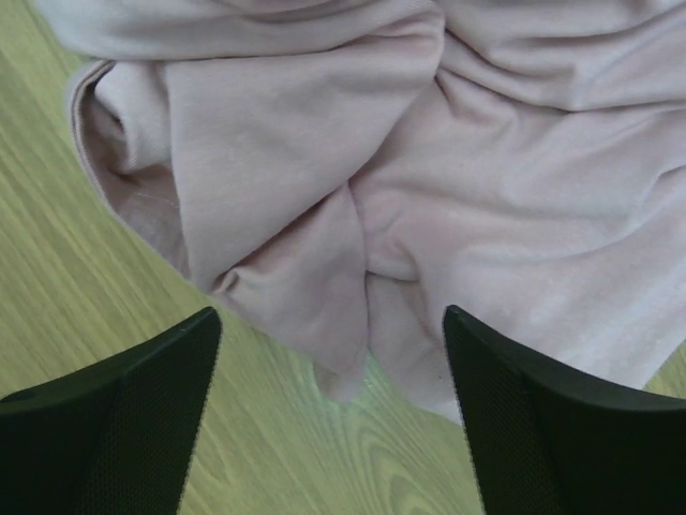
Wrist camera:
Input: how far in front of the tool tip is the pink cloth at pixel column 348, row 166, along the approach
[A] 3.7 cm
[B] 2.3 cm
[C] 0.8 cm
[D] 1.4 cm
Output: A
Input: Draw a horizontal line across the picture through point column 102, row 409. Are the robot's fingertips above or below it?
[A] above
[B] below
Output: A
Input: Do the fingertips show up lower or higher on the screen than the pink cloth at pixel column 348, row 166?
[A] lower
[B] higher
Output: A
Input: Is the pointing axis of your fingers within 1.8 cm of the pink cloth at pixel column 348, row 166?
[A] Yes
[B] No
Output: B
